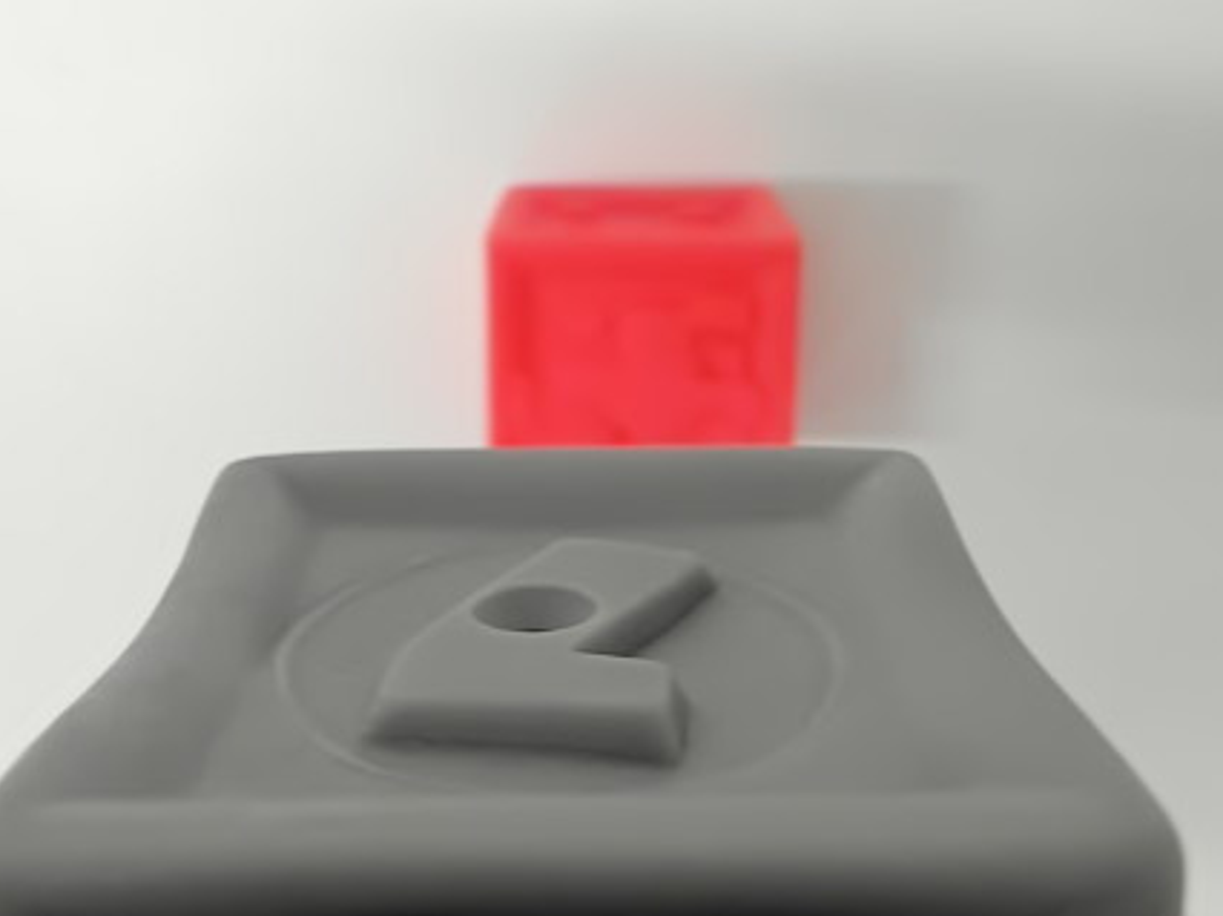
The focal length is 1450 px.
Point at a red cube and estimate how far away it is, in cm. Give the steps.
Location: (641, 300)
Endpoints: (492, 314), (796, 314)
Size in the image = 796 − 492 = 304 px
Actual size ≈ 5.2 cm
Distance = focal length × actual size / size in the image = 1450 × 5.2 / 304 = 24.8 cm
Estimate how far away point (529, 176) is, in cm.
29.3
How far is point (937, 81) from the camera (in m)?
0.287
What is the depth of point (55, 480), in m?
0.311
